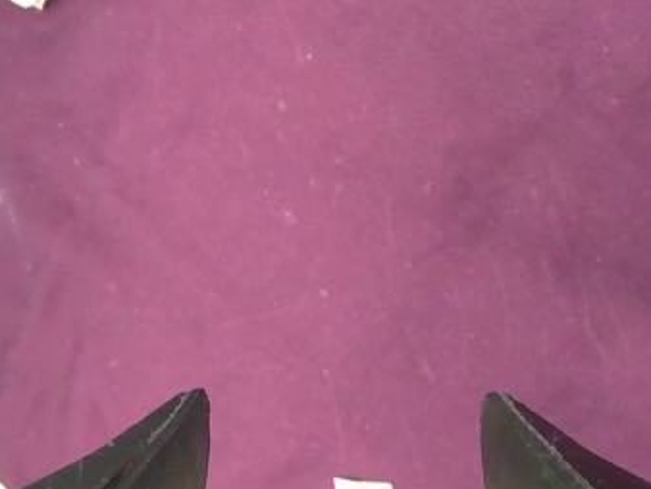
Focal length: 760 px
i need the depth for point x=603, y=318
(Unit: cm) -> From where the picture was taken, point x=603, y=318 is about 21.4 cm away.
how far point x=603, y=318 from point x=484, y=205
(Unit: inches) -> In the real scene, point x=603, y=318 and point x=484, y=205 are separated by 1.9 in, point to point.
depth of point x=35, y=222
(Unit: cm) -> From the viewpoint of this photo, point x=35, y=222 is 33.0 cm away.
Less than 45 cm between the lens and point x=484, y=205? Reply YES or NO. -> YES
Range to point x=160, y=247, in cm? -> Point x=160, y=247 appears at a camera distance of 29.7 cm.
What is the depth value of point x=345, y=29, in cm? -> The camera sees point x=345, y=29 at a depth of 24.0 cm.
